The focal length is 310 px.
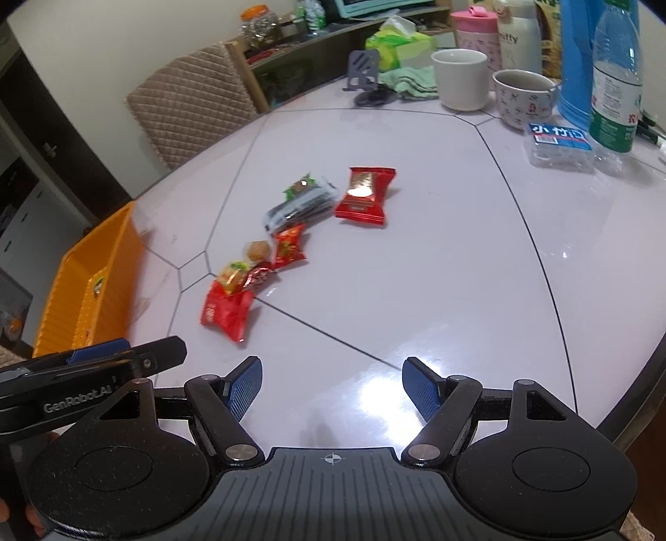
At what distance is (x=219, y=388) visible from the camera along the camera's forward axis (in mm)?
92

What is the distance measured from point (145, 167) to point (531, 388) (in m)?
1.627

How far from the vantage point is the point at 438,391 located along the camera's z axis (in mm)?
96

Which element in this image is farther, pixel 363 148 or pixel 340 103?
pixel 340 103

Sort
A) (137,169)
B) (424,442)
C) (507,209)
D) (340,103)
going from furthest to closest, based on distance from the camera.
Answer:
(137,169) > (340,103) > (507,209) > (424,442)

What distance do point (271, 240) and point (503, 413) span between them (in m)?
0.307

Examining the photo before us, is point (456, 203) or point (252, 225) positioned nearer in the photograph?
point (456, 203)

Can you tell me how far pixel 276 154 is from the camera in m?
0.460

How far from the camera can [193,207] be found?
0.453 metres

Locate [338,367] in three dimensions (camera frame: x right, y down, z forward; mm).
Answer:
(4, 63, 240)

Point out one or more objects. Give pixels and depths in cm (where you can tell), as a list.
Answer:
- big red packet (227, 312): 27.3 cm
- small red candy (288, 246): 30.4 cm
- red square packet (363, 195): 29.9 cm
- orange tray (79, 287): 43.2 cm
- clear black-printed pack (302, 205)

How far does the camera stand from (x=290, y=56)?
113.7 cm

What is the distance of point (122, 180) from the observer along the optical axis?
121.0 cm

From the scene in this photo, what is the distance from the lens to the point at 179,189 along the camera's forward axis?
516 millimetres

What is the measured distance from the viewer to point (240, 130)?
0.583m

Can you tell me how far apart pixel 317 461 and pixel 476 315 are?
208 mm

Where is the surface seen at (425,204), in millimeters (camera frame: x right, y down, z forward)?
(96, -87, 305)

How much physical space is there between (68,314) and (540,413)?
606mm
